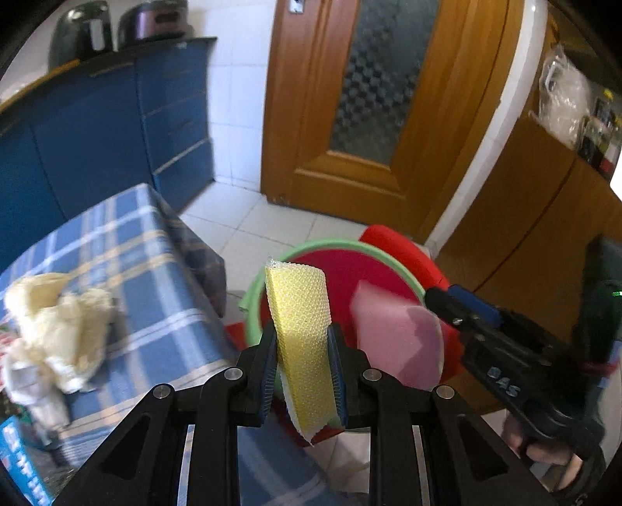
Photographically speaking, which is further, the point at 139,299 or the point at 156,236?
the point at 156,236

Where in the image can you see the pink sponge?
(392, 338)

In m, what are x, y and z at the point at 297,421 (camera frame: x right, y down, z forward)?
(-0.004, 0.073, 0.096)

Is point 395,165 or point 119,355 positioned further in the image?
point 395,165

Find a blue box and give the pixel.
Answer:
(20, 462)

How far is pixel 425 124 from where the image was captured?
0.682 metres

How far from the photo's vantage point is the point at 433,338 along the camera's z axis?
0.836 feet

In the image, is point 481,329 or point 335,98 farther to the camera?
point 335,98

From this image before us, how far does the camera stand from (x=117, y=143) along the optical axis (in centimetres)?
50.3

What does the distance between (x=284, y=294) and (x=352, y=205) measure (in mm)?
984

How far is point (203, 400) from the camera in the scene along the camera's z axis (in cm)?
5.9

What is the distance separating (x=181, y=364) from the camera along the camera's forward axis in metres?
0.143

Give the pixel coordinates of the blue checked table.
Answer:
(148, 295)

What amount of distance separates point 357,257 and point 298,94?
69.6cm

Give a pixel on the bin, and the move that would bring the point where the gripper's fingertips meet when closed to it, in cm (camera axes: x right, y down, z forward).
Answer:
[338,268], offset (5.0, -3.1, 22.3)

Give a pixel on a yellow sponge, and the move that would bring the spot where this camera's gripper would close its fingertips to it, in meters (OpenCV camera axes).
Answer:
[301,330], offset (-0.002, -0.006, -0.025)

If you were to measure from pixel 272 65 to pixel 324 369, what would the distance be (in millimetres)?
937

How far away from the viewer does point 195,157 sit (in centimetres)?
94.2

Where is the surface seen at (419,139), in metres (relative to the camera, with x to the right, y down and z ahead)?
(0.426, -0.473, 0.735)

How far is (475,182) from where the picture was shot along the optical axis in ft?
2.524

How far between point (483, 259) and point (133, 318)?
0.828 meters

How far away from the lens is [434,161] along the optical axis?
2.560ft
